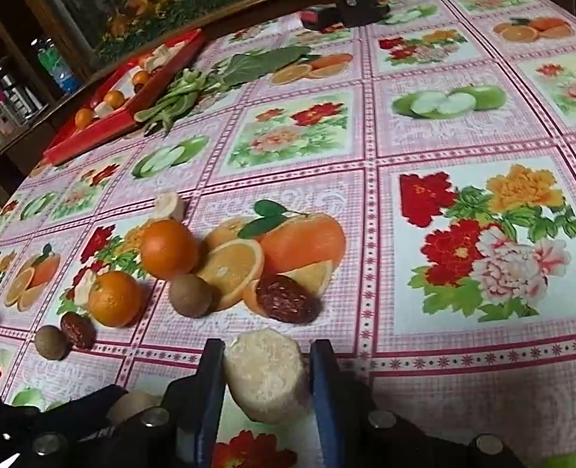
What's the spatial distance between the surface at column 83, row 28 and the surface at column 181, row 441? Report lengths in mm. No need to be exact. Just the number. 1621
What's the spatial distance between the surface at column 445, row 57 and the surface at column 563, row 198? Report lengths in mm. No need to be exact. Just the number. 188
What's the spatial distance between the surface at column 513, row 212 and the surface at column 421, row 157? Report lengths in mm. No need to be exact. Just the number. 65
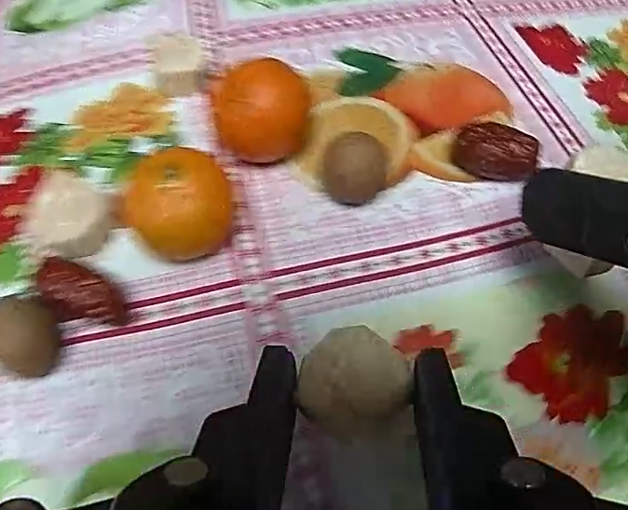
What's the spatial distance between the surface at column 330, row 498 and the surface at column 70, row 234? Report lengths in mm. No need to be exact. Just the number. 100
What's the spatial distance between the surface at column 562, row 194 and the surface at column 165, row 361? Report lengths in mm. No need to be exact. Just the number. 106
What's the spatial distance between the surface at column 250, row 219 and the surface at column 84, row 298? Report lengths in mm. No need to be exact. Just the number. 55
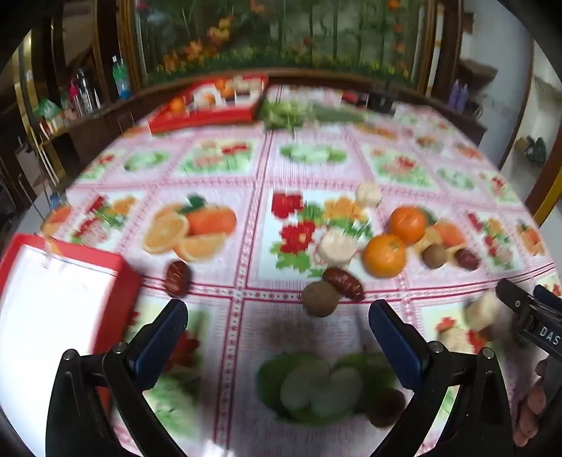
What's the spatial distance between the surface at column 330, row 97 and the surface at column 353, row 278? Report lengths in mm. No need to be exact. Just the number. 482
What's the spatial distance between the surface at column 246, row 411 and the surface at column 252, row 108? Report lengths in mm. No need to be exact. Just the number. 353
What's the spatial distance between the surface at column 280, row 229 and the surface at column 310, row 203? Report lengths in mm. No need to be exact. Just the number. 41
